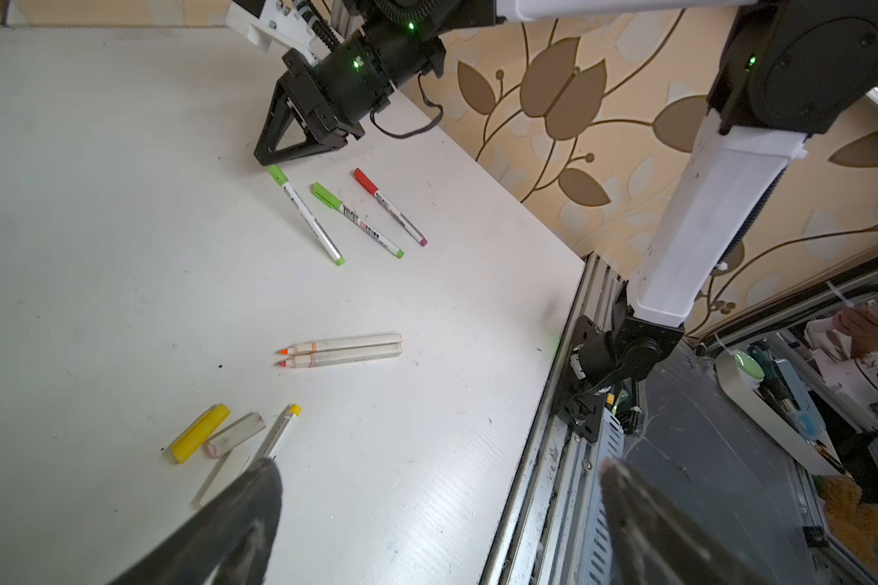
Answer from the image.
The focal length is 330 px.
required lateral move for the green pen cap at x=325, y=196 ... left
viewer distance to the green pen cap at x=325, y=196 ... 420mm
